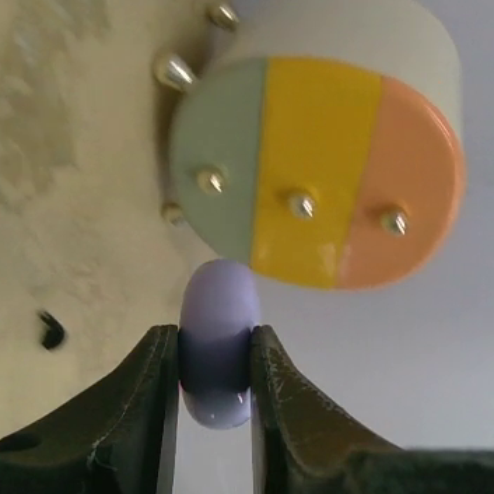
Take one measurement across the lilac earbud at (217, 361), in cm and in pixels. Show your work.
True size: about 4.3 cm
Endpoints: (213, 427), (224, 261)
Apparent size = sqrt((224 - 213)^2 + (427 - 261)^2) = 166 px
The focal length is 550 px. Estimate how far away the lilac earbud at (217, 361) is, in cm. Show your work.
Depth = focal length * true size / apparent size = 550 * 4.3 / 166 = 14.2 cm
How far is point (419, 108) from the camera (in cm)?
37.1
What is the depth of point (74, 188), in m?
0.358
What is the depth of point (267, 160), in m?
0.430
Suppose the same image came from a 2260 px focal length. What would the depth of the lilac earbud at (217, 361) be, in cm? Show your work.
Depth = focal length * true size / apparent size = 2260 * 4.3 / 166 = 58.5 cm
